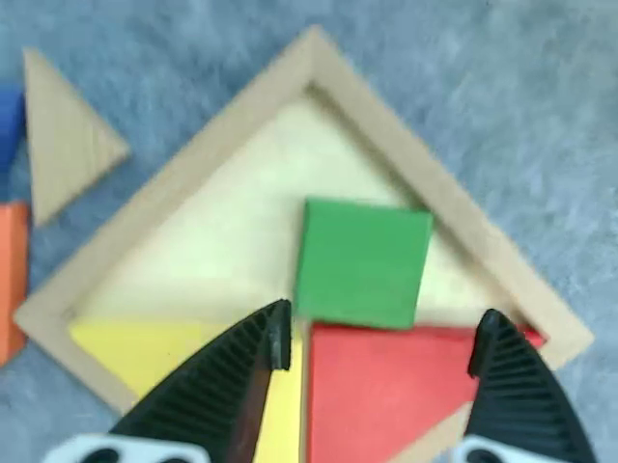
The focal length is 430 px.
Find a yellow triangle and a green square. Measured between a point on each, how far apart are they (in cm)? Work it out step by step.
Yellow triangle: at (145, 353), depth ≈ 12.7 cm
Green square: at (362, 261), depth ≈ 12.2 cm
Gap in the image plane ≈ 6.8 cm
Depth gap = 12.7 − 12.2 = 0.5 cm
Total distance = √(gap in the image plane² + depth gap²) = √(6.8² + 0.5²) = 6.8 cm
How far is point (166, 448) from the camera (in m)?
0.07
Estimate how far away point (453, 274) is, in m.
0.13
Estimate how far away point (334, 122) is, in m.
0.12
